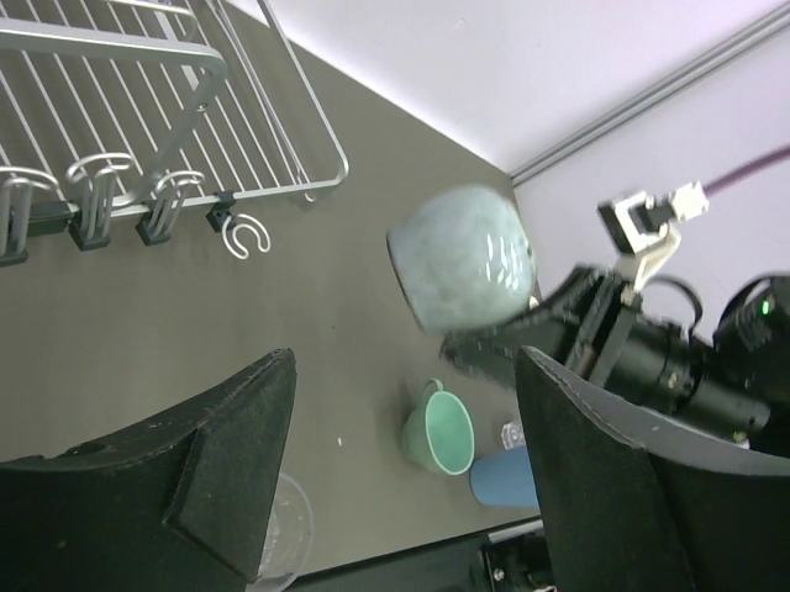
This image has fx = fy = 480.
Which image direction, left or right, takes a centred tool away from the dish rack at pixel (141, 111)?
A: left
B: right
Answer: B: right
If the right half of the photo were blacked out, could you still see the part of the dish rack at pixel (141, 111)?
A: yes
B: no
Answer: A: yes
